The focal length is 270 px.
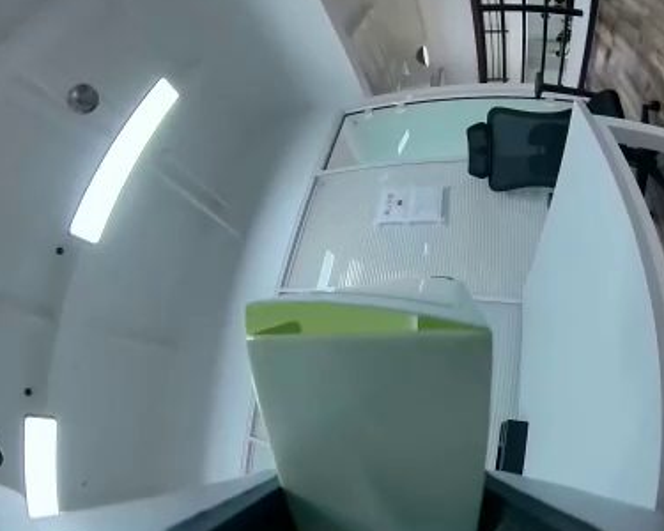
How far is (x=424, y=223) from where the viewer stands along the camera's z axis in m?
1.669

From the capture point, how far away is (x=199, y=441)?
5.736 feet

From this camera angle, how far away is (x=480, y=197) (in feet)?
5.150

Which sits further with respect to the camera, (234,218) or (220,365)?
(234,218)

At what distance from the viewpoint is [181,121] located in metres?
2.412

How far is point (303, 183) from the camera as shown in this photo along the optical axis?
7.851 feet

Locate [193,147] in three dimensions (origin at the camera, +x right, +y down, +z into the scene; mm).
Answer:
(-1337, -1164, 2551)

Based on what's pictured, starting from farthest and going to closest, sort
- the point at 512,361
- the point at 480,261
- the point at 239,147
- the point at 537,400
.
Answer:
the point at 239,147
the point at 480,261
the point at 512,361
the point at 537,400

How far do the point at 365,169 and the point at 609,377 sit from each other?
2.099 metres

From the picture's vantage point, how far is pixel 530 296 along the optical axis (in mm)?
966

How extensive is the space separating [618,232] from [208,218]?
3.001 meters

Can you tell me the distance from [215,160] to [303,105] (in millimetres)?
1071

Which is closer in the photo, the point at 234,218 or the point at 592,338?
the point at 592,338

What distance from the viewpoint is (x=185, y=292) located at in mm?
2431

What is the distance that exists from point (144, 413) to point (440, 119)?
3465 mm

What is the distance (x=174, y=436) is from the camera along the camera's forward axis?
1.867 m

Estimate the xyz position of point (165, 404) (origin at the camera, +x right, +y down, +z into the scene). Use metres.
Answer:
(-1.507, 1.105, 2.008)

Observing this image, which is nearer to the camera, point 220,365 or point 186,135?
point 220,365

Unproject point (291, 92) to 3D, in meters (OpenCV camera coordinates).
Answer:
(-0.469, -1.813, 2.755)

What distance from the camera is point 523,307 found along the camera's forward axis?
1.099m

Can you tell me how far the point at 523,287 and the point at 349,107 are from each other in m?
2.419

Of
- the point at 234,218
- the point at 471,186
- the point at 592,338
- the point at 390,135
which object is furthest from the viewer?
the point at 234,218

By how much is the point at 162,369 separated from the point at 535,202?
3.101 m
